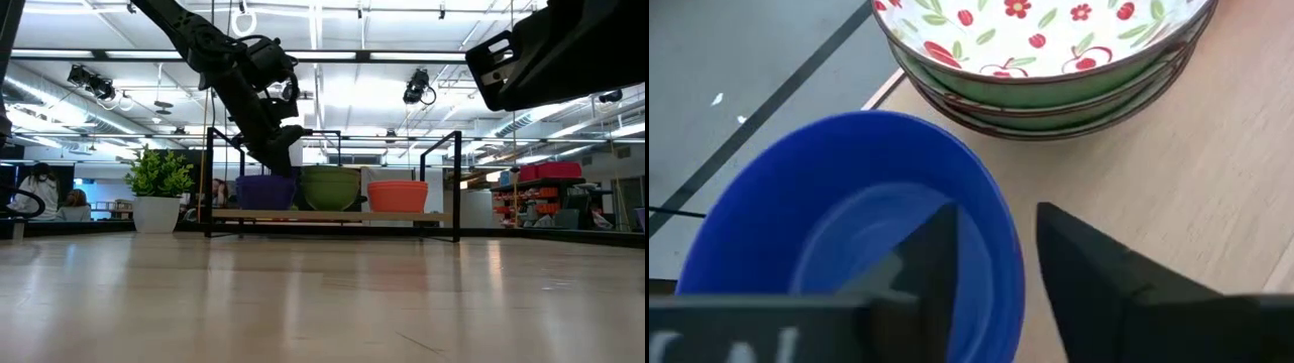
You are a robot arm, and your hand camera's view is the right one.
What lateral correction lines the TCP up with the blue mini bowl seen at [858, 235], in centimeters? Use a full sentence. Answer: In the left-right direction, the blue mini bowl seen at [858, 235] is displaced from the claw by 6.1 centimeters left.
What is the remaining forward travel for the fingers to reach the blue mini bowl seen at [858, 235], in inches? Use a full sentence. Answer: The remaining forward travel before the fingers are even with the blue mini bowl seen at [858, 235] is 2.3 inches.
